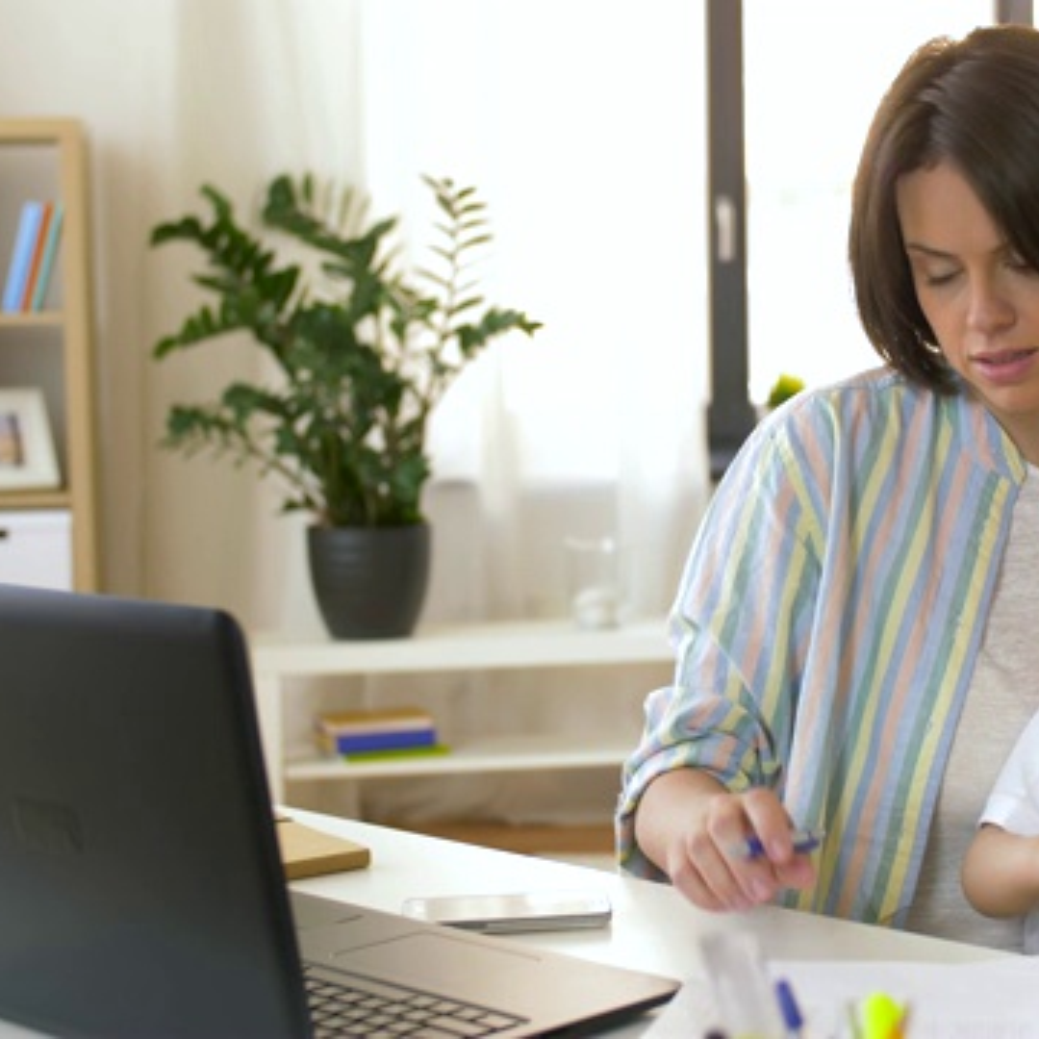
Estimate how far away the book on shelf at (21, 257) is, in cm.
471.9
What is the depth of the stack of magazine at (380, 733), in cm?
478.5
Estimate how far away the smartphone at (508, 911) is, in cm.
156.2
